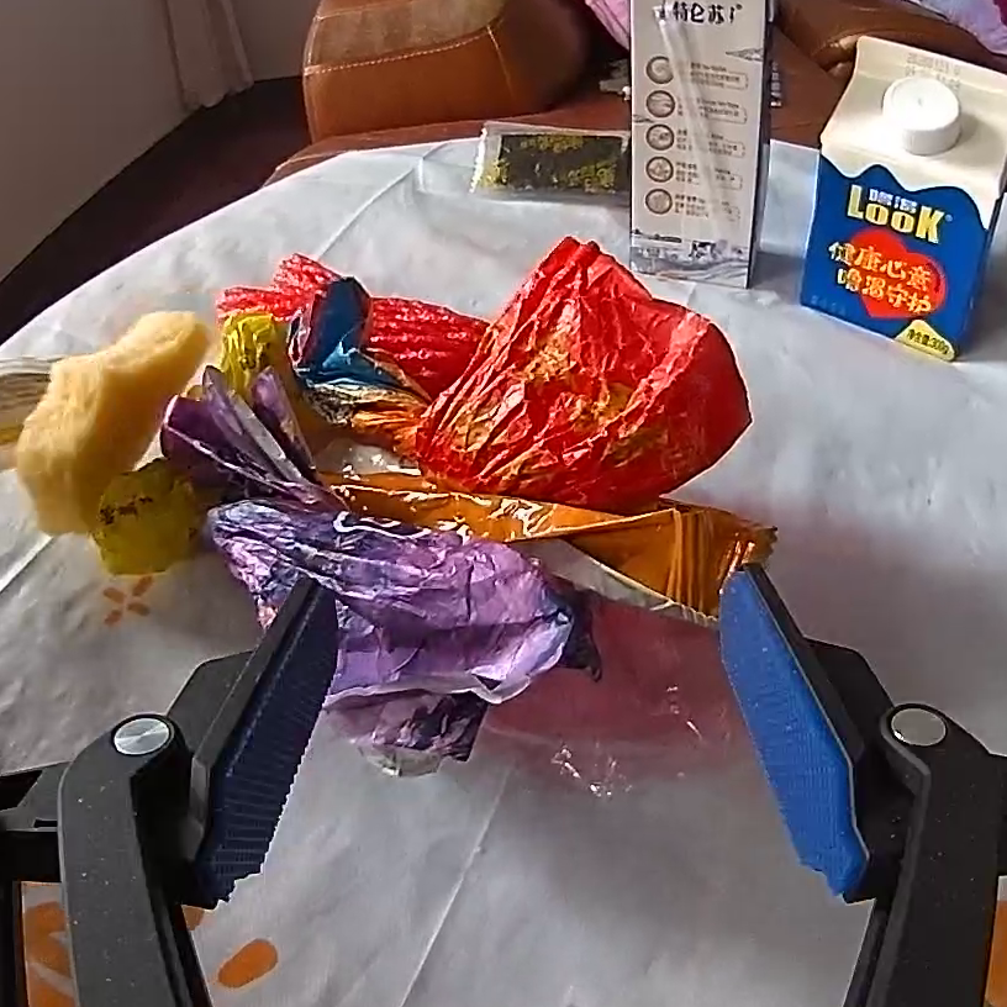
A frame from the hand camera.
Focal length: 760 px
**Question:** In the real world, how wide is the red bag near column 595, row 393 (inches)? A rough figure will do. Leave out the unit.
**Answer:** 2

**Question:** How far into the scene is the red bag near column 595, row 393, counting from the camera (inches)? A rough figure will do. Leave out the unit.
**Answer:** 6

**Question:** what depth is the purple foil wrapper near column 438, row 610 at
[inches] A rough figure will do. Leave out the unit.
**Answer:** 6

